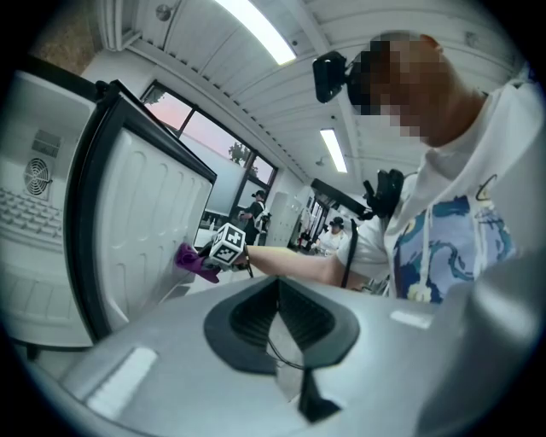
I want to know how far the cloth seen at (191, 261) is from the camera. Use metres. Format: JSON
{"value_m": 0.329}
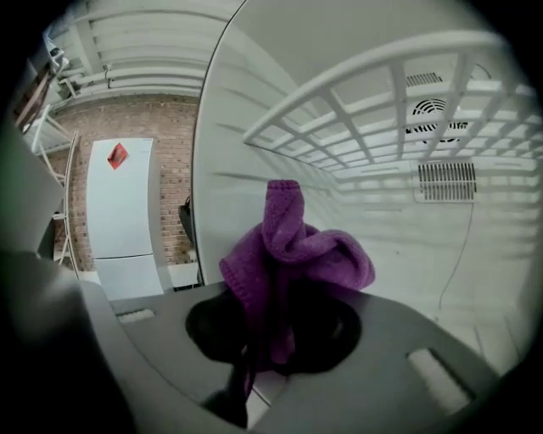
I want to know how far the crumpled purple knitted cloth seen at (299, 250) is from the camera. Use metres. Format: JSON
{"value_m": 0.078}
